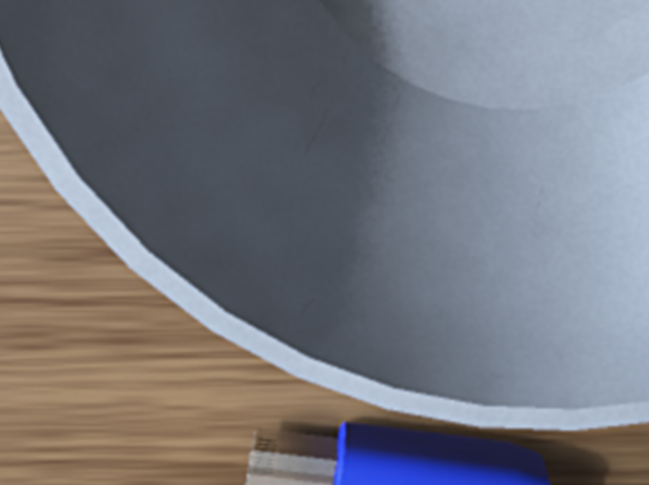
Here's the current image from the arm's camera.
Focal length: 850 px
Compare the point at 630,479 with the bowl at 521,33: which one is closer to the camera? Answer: Closer: the bowl at 521,33
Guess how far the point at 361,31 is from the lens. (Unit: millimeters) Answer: About 124 mm.
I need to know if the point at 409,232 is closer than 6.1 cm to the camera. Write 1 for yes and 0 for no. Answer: 0
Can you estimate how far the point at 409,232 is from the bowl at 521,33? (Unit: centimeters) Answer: 3.4 cm or so.
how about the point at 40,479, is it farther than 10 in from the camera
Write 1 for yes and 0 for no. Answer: 0
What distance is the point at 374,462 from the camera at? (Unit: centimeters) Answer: The camera is 14.2 cm from the point at 374,462.
